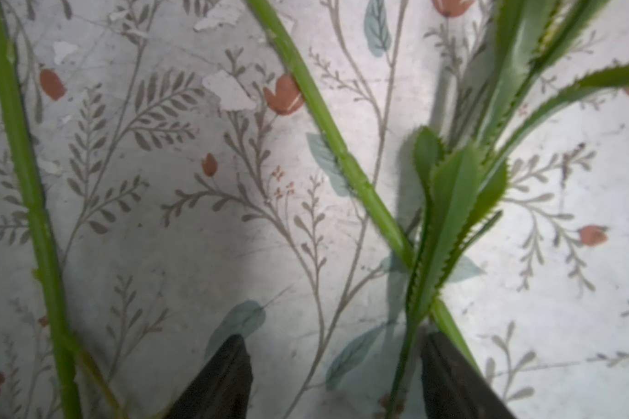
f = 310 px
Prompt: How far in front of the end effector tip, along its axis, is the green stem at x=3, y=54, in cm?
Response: 4.2 centimetres.

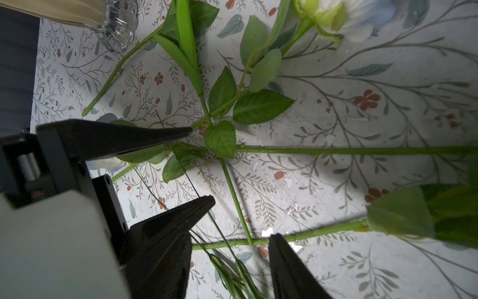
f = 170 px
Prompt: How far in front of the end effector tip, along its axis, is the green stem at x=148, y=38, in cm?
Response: 21.1 centimetres.

